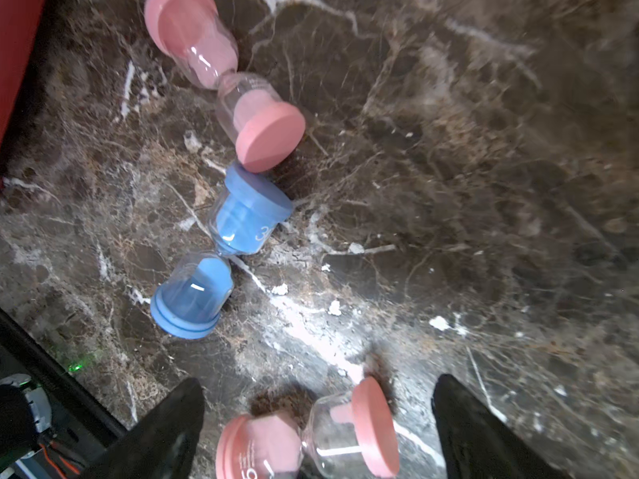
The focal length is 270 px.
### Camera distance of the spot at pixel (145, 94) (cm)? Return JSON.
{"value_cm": 20.3}

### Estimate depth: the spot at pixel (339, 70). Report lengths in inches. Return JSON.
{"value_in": 6.5}

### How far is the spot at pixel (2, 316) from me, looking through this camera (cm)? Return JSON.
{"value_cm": 26.5}

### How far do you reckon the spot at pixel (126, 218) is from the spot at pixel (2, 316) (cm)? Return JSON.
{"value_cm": 18.7}

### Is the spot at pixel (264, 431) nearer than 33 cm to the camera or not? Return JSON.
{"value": true}

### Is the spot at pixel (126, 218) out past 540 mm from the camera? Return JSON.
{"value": false}

